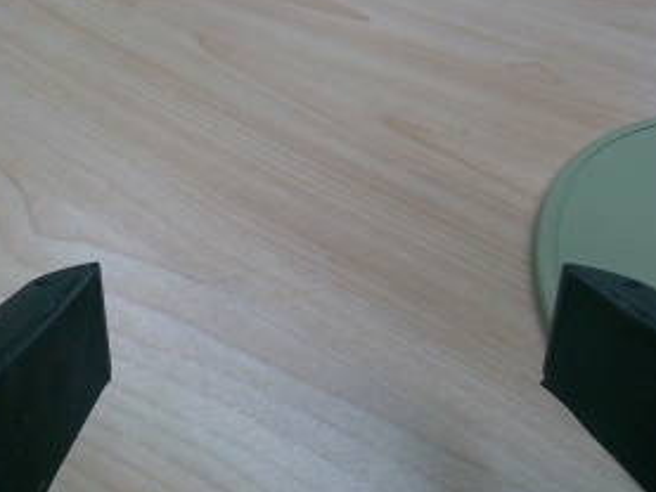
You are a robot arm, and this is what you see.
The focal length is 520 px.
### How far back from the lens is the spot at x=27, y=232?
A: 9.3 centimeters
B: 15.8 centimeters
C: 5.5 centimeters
B

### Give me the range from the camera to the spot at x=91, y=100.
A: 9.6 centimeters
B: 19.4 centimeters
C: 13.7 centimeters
B

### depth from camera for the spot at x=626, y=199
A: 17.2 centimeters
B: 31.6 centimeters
A

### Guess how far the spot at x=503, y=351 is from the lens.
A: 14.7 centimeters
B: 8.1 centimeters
A

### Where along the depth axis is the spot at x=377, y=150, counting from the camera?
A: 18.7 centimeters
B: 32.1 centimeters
A

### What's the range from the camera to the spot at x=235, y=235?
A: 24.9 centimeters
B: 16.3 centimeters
B

